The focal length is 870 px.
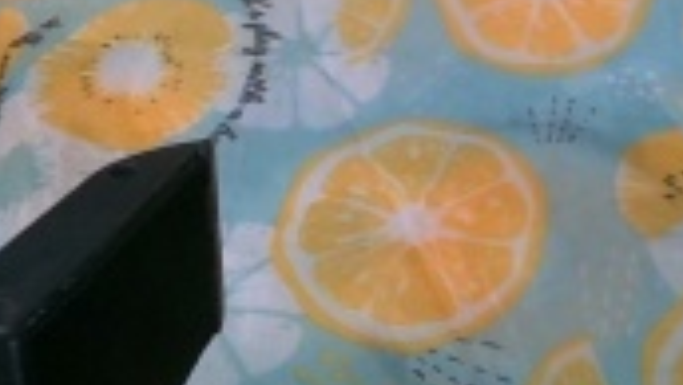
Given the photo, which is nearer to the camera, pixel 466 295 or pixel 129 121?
pixel 466 295

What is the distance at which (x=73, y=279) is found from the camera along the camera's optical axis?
0.073m

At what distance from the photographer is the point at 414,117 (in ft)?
0.615

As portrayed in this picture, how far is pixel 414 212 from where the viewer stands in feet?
0.568

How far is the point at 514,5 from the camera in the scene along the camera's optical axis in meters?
0.200

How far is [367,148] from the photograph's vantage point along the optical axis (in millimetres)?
185

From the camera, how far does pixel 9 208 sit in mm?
191

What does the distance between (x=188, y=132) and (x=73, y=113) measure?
0.093 ft

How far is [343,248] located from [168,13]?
8.7 cm

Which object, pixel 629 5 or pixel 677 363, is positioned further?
pixel 629 5

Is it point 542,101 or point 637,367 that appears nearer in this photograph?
point 637,367

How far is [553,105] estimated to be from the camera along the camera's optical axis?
0.594 ft

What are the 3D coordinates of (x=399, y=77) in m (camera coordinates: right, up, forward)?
(0.013, 0.026, 0.195)

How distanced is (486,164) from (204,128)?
6.4 cm

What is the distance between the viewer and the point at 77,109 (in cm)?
20.8

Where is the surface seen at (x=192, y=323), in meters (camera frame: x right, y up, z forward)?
(-0.015, -0.013, 0.095)

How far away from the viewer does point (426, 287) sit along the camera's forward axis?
0.163 m

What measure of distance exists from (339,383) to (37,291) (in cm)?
9.2

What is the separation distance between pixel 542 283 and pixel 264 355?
5.2 cm

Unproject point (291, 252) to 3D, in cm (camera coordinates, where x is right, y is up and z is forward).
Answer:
(-0.9, -1.1, 17.4)

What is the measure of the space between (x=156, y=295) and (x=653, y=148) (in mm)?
116
